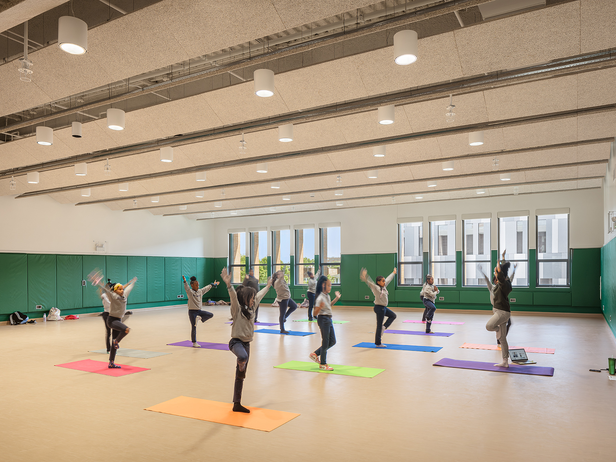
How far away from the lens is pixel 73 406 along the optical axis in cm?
557

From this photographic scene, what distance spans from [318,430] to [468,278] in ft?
46.9

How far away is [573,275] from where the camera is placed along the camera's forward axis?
15543 millimetres

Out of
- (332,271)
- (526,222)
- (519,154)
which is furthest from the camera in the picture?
(332,271)

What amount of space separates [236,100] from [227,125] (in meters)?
1.17

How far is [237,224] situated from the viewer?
2280 cm

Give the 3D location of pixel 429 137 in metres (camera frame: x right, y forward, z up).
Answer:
(2.57, 9.51, 1.97)

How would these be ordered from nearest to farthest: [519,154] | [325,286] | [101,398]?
[101,398] < [325,286] < [519,154]

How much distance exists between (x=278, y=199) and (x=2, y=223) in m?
9.29

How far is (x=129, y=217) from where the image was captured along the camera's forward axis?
1950cm

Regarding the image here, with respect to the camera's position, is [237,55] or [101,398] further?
[237,55]

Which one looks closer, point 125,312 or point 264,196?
point 125,312

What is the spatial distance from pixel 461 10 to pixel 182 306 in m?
18.3

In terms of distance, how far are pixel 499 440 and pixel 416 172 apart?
9630mm

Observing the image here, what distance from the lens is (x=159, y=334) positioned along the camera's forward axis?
39.0ft

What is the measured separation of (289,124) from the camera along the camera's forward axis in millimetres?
8451

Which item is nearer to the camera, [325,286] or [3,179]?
[325,286]

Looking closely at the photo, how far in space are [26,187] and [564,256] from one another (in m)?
18.2

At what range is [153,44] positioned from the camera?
20.2 ft

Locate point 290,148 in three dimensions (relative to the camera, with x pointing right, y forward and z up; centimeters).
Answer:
(-40, 1063, 194)

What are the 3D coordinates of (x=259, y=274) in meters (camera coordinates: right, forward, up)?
(-2.33, 22.05, -2.12)

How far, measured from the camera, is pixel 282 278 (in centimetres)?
1167

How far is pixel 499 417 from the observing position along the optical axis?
4889mm
